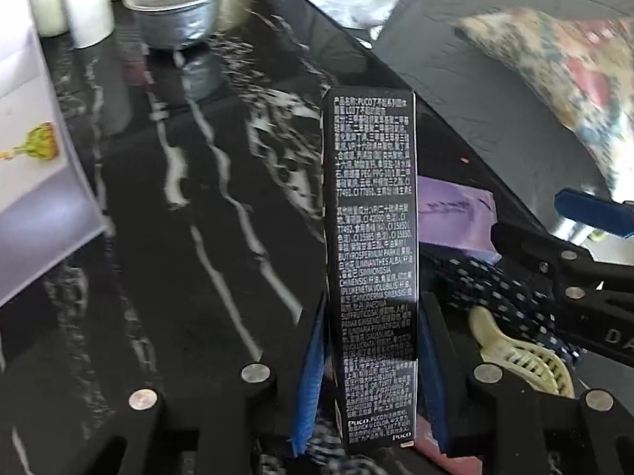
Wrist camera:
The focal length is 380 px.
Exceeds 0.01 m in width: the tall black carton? yes
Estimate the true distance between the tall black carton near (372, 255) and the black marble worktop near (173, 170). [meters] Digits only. 0.177
